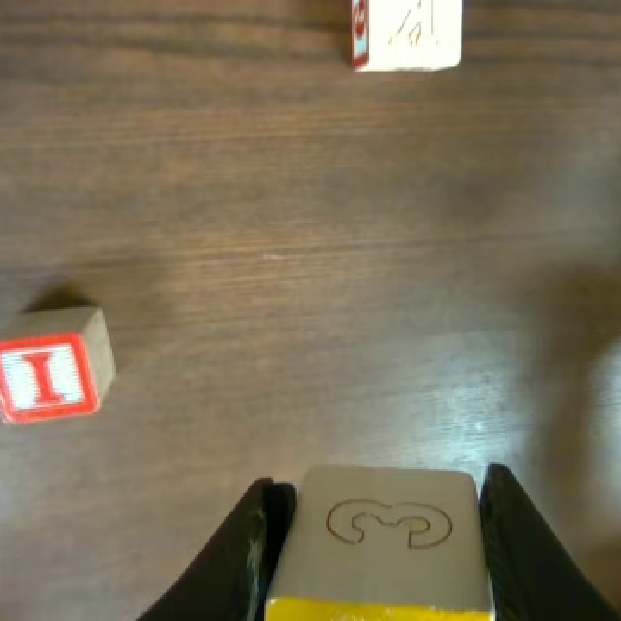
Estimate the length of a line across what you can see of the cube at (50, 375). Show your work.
Actual size ≈ 3.9 cm
Edge pixels: (41, 311), (57, 418)
Size in pixels = sqrt((57 - 41)^2 + (418 - 311)^2) = 108 px
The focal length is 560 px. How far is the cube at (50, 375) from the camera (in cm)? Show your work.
Distance from the camera = focal length * actual size / size in pixels = 560 * 3.9 / 108 = 20.2 cm
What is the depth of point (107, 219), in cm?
20.3
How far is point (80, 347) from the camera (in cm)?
18.6
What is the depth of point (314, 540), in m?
0.082
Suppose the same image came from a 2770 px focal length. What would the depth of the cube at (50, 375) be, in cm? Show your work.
Distance from the camera = focal length * actual size / size in pixels = 2770 * 3.9 / 108 = 100.0 cm
